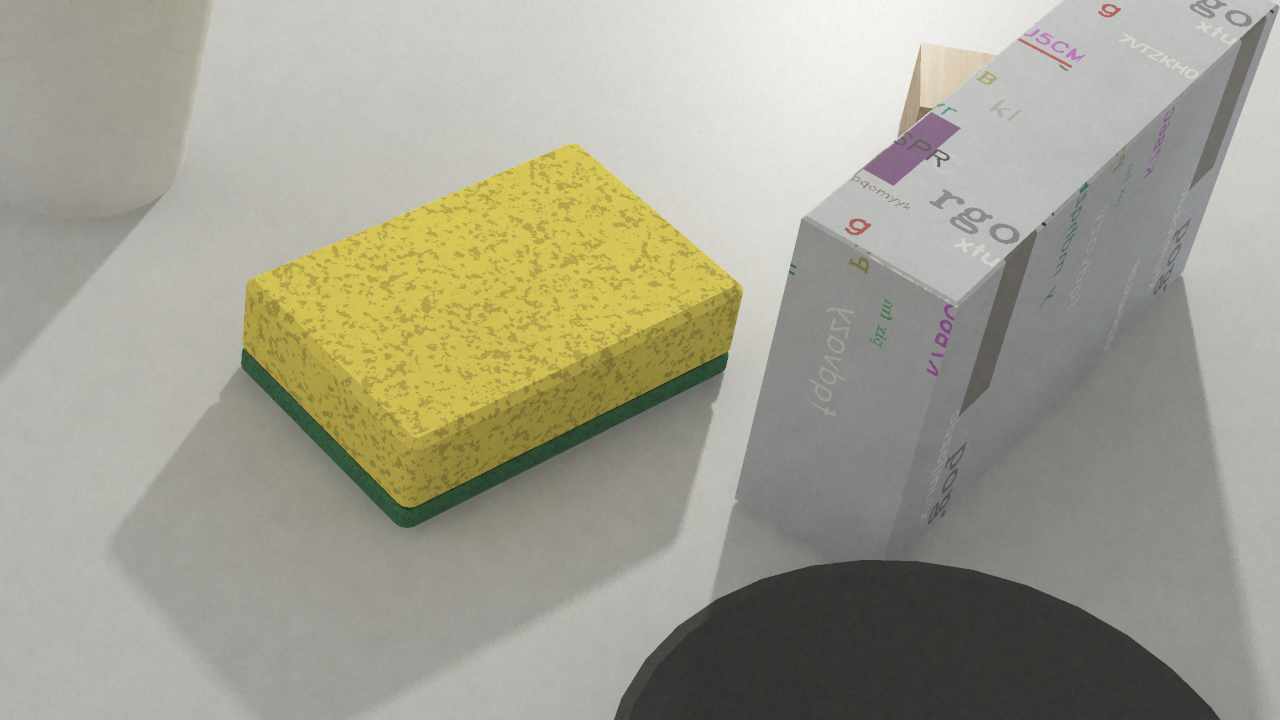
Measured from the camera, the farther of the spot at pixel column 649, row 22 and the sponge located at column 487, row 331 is the spot at pixel column 649, row 22.
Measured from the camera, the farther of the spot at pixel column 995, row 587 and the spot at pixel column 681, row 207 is the spot at pixel column 681, row 207.
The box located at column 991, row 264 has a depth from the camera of 624 millimetres.
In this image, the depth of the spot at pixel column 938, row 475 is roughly 671 millimetres.
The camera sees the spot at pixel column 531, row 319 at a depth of 682 millimetres.
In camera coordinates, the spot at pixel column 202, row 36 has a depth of 711 millimetres.
